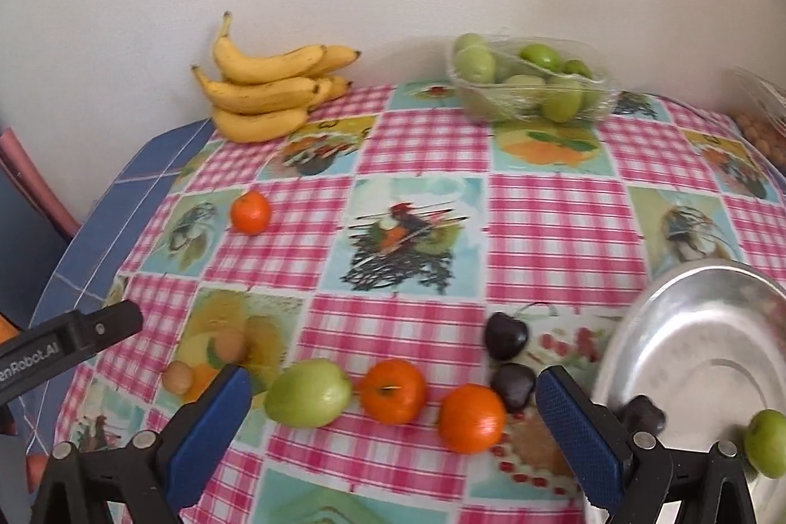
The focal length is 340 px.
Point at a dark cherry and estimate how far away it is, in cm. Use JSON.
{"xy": [507, 334], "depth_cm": 18.0}
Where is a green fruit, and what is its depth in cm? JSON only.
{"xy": [311, 393], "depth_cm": 17.1}
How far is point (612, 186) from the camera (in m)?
0.245
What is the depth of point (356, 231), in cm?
27.6
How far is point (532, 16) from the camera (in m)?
0.314
